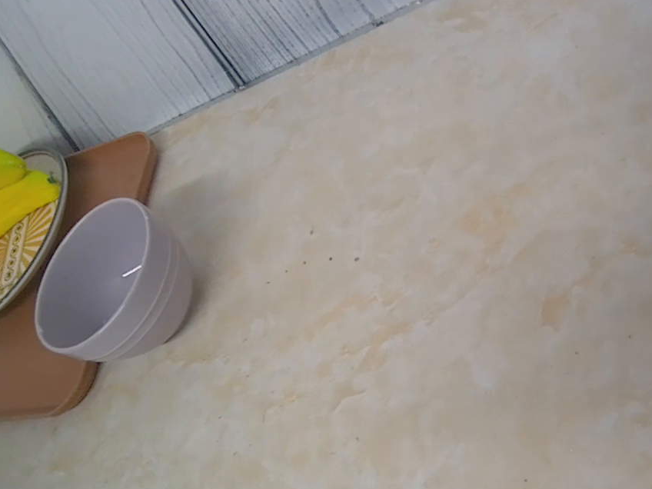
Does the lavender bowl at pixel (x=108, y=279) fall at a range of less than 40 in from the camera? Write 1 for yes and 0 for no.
1

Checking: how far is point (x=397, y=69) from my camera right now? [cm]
Somewhere near 43.0 cm.

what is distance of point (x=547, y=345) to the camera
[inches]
Approximately 9.9 in.

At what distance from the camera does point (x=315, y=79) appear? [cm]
Maybe 49.0 cm.

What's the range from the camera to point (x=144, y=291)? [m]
Approximately 0.397 m.

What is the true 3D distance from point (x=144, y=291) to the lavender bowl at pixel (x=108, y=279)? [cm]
My estimate is 9.5 cm.

